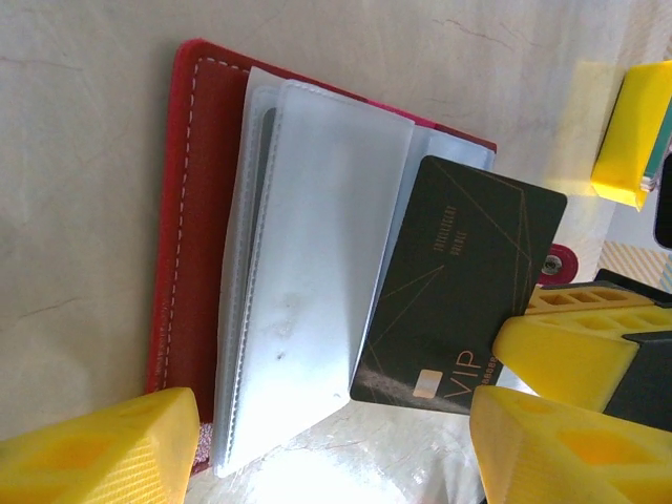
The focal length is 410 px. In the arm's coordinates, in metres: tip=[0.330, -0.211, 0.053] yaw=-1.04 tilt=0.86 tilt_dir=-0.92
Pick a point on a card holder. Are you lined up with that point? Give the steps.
Card holder: pixel (339, 149)
Where the gripper would land if lowered vertically: (272, 372)
Gap right in the image ≈ 0.025 m
Gap up in the image ≈ 0.054 m
Image right, in the arm's axes = (cos(yaw), sin(yaw)) = (cos(-1.04), sin(-1.04)) = (0.506, -0.862)
Image up, in the arm's axes = (-sin(yaw), cos(yaw)) = (0.862, 0.506)
Move = gap right × image right + gap up × image up = 0.025 × (0.506, -0.862) + 0.054 × (0.862, 0.506) = (0.059, 0.006) m
New position = tip + move = (0.330, -0.211) + (0.059, 0.006) = (0.389, -0.205) m
Length of the move = √(0.059² + 0.006²) = 0.059 m
Lined up (within 0.02 m)? 0.059 ≥ 0.02, so no
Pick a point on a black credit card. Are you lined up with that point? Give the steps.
Black credit card: pixel (479, 228)
Where the gripper would land if lowered vertically: (272, 372)
Gap right in the image ≈ 0.070 m
Gap up in the image ≈ 0.026 m
Image right, in the arm's axes = (cos(yaw), sin(yaw)) = (cos(-1.04), sin(-1.04)) = (0.506, -0.862)
Image up, in the arm's axes = (-sin(yaw), cos(yaw)) = (0.862, 0.506)
Move = gap right × image right + gap up × image up = 0.070 × (0.506, -0.862) + 0.026 × (0.862, 0.506) = (0.058, -0.047) m
New position = tip + move = (0.330, -0.211) + (0.058, -0.047) = (0.388, -0.258) m
Length of the move = √(0.058² + (-0.047)²) = 0.075 m
Lined up (within 0.02 m)? 0.075 ≥ 0.02, so no
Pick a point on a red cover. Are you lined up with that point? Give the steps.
Red cover: pixel (208, 84)
Where the gripper would land if lowered vertically: (272, 372)
Gap right in the image ≈ -0.006 m
Gap up in the image ≈ 0.069 m
Image right, in the arm's axes = (cos(yaw), sin(yaw)) = (cos(-1.04), sin(-1.04)) = (0.506, -0.862)
Image up, in the arm's axes = (-sin(yaw), cos(yaw)) = (0.862, 0.506)
Move = gap right × image right + gap up × image up = -0.006 × (0.506, -0.862) + 0.069 × (0.862, 0.506) = (0.056, 0.040) m
New position = tip + move = (0.330, -0.211) + (0.056, 0.040) = (0.386, -0.171) m
Length of the move = √(0.056² + 0.040²) = 0.069 m
Lined up (within 0.02 m)? 0.069 ≥ 0.02, so no
